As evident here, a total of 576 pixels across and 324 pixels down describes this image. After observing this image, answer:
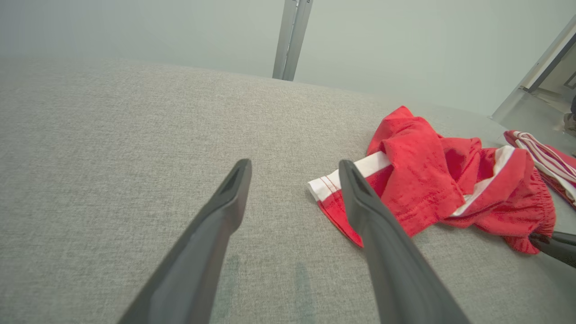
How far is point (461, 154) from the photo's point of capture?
0.210m

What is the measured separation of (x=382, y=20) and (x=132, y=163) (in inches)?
29.28

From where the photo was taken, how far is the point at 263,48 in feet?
2.117

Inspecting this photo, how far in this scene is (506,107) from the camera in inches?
37.43

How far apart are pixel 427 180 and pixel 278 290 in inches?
5.99

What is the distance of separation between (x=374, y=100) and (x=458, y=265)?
0.312 m

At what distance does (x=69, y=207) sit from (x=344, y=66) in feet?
2.457

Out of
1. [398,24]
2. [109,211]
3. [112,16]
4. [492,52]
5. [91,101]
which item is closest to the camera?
[109,211]

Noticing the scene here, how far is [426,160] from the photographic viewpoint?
197 millimetres

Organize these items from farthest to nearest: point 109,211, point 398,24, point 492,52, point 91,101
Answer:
point 492,52 → point 398,24 → point 91,101 → point 109,211

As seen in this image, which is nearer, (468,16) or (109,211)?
(109,211)

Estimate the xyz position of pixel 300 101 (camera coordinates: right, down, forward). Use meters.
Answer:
(0.020, -0.081, 0.332)

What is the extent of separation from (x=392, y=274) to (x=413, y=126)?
201 millimetres

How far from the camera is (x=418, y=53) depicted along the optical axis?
2.389 feet

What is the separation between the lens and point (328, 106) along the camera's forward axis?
1.106ft

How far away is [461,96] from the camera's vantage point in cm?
87.3

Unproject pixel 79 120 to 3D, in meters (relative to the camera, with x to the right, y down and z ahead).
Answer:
(-0.201, -0.034, 0.205)

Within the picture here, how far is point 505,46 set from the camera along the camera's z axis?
2.433 ft

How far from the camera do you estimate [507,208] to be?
0.200 m

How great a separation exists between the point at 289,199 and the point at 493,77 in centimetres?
109.7

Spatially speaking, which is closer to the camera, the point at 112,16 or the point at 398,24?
the point at 112,16

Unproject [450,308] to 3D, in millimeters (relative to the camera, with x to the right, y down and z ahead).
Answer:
(39, 37, 50)

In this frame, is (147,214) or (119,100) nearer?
(147,214)
